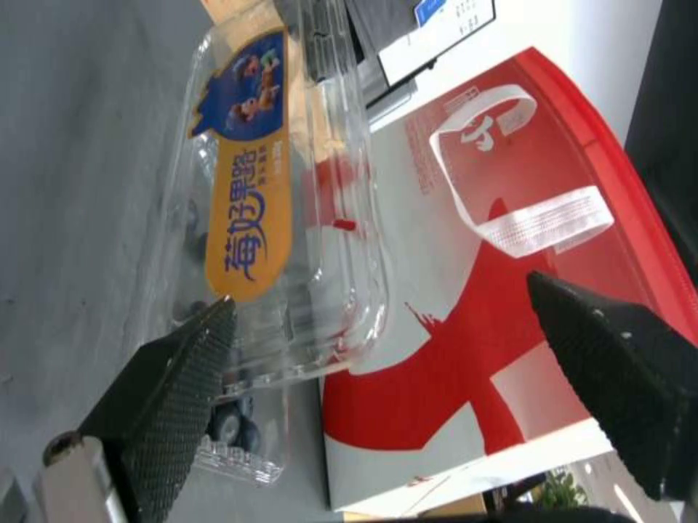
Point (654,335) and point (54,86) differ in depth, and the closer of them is point (654,335).
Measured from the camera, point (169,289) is 7 inches away.
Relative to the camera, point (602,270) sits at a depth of 9 inches.
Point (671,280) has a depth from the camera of 9 inches.
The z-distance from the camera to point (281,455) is 9 inches.
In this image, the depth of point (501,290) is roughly 10 inches.
